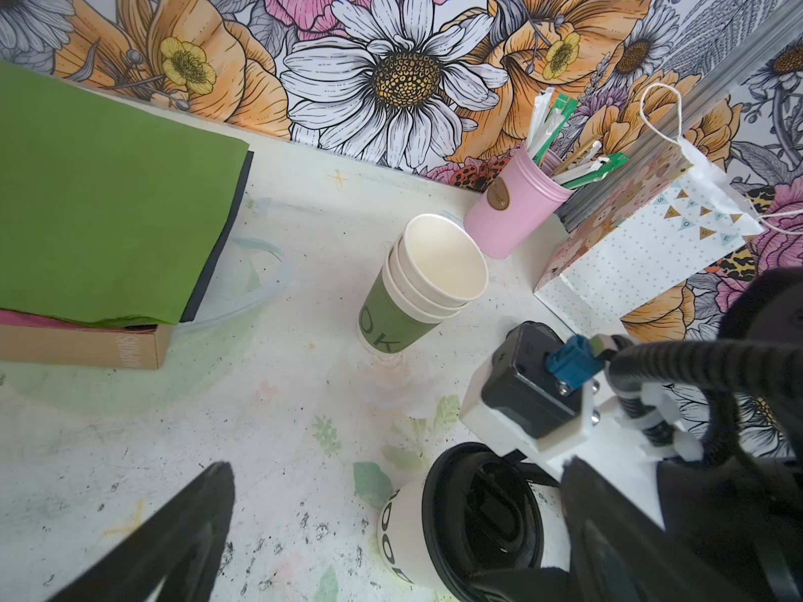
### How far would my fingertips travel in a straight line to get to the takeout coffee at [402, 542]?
Around 0.187m.

